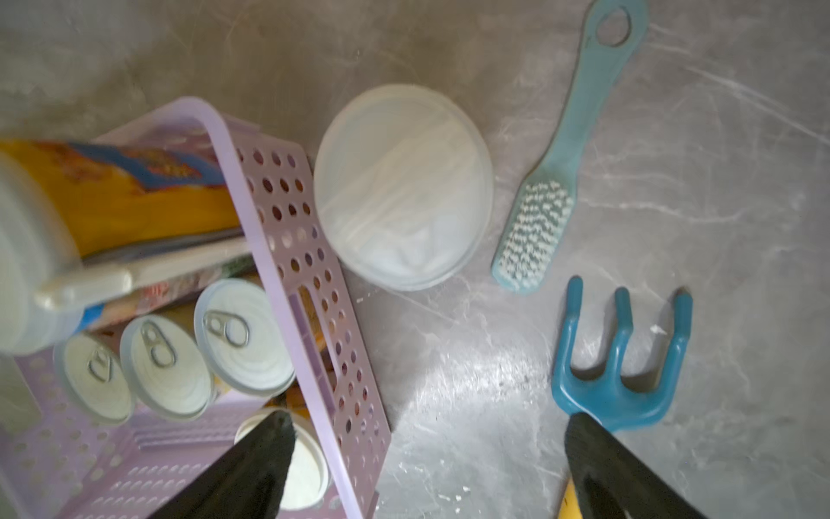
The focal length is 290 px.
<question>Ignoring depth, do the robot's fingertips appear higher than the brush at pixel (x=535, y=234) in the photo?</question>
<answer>No.</answer>
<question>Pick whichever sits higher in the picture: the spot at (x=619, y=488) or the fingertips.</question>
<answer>The fingertips.</answer>
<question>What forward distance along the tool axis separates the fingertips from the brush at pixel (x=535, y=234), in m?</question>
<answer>0.109m.</answer>
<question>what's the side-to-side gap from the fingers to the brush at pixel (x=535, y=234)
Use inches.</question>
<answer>Right by 2.7in.</answer>
